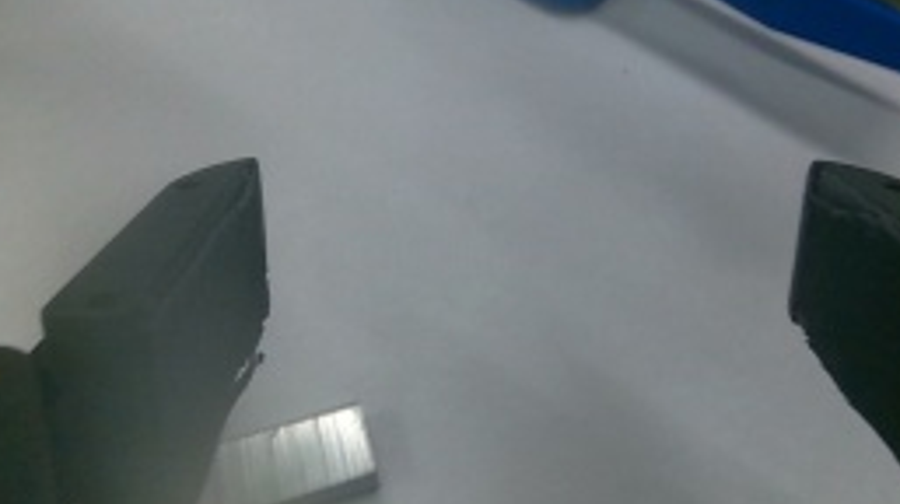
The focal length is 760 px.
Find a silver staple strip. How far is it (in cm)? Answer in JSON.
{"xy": [299, 463], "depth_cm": 12.5}
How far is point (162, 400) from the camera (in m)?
0.066
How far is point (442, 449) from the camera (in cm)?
13.0
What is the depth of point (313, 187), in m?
0.165
